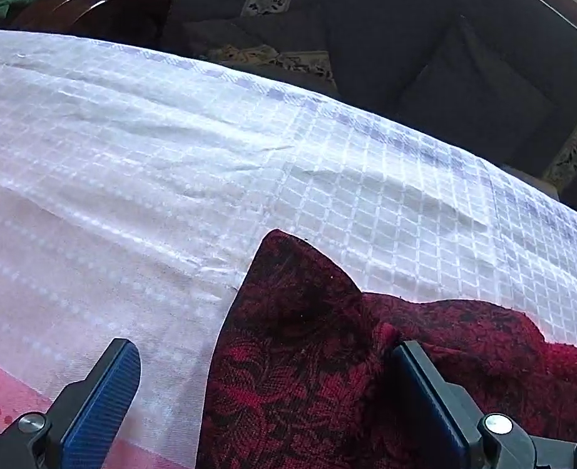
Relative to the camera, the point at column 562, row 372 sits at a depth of 13.7 cm.
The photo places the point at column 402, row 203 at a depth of 22.8 cm.
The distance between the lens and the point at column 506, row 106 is 81.8 cm.
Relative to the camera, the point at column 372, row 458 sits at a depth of 9.5 cm.
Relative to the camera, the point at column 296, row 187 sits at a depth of 20.8 cm.
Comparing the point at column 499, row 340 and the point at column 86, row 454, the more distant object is the point at column 499, row 340.
